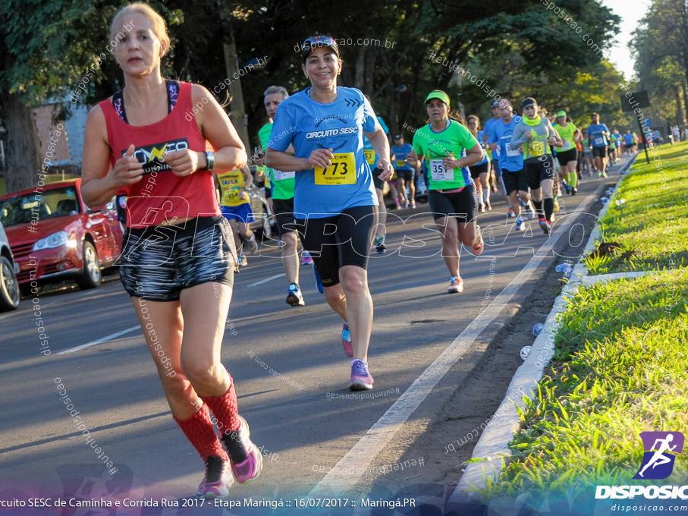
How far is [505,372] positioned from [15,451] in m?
2.96

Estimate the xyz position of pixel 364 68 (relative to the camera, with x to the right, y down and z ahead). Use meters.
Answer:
(0.64, -5.92, 29.25)

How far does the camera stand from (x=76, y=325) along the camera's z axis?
10.6m

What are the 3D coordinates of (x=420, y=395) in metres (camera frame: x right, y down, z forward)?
(0.45, 0.81, 5.46)

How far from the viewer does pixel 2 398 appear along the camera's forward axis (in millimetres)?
6887

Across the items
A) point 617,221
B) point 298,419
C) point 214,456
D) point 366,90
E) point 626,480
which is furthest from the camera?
point 366,90

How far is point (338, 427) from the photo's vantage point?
500cm

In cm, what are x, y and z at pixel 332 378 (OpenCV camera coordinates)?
(-8, 80, 622)

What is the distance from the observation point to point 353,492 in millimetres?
3904

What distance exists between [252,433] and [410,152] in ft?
18.7

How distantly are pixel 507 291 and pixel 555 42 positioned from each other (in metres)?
24.0

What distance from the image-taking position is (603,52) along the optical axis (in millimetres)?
35285

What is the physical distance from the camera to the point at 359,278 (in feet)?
19.1

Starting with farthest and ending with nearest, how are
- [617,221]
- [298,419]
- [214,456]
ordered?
[617,221] → [298,419] → [214,456]

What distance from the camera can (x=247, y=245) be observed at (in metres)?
18.4

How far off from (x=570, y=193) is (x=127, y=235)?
21.3 m

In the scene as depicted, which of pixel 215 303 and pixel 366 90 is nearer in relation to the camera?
pixel 215 303

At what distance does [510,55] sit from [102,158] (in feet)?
137

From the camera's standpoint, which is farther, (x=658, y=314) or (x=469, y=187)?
(x=469, y=187)

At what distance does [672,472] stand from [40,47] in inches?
721

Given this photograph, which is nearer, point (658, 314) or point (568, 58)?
point (658, 314)

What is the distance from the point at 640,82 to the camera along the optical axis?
249ft

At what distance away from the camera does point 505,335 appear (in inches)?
281
